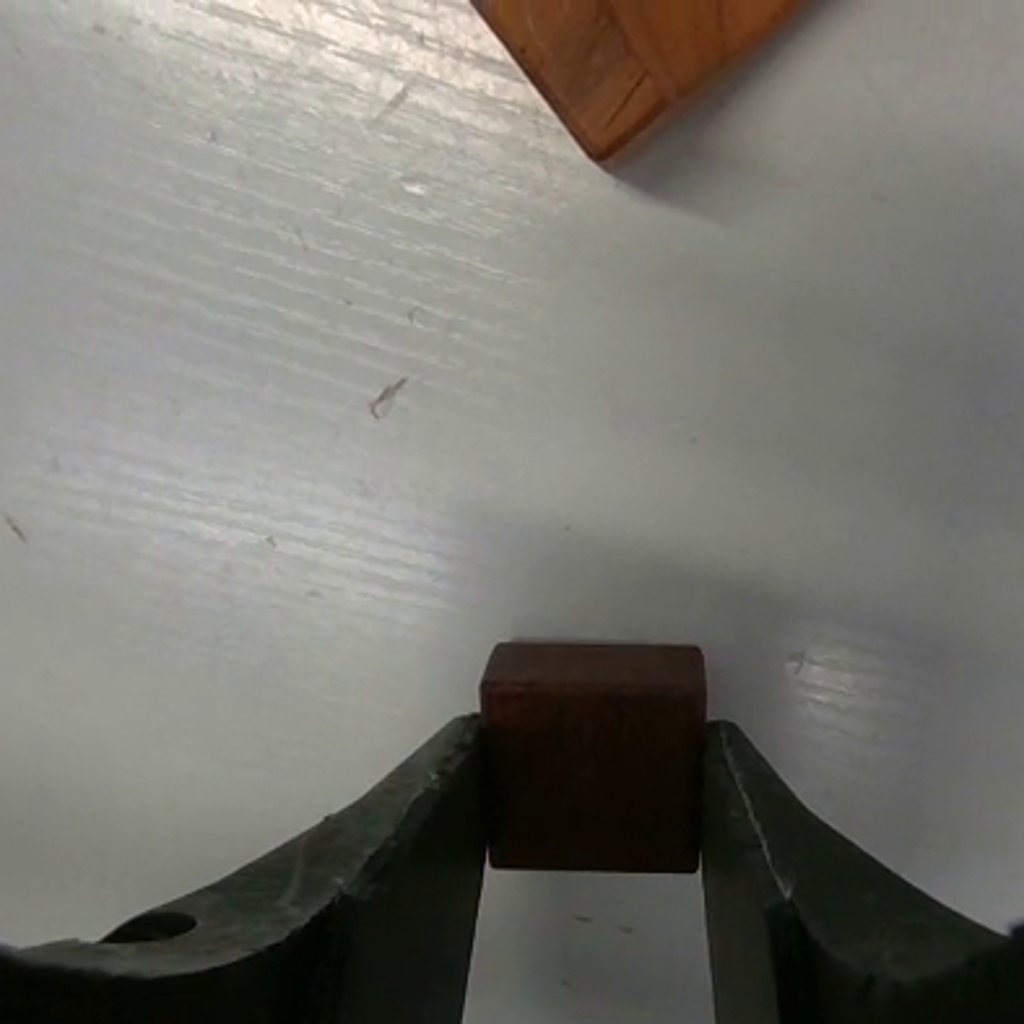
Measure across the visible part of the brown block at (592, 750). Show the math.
Physical size ≈ 3.1 cm
Edge pixels: (589, 868), (595, 645)
Apparent size = sqrt((595 - 589)^2 + (868 - 645)^2) = 223 px
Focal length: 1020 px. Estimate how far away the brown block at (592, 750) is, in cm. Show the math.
Distance from the camera = focal length * physical size / apparent size = 1020 * 3.1 / 223 = 14.2 cm
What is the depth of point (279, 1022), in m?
0.06
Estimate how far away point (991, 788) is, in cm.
15.6
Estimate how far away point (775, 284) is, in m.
0.13
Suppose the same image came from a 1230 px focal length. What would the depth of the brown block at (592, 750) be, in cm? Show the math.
Distance from the camera = focal length * physical size / apparent size = 1230 * 3.1 / 223 = 17.1 cm
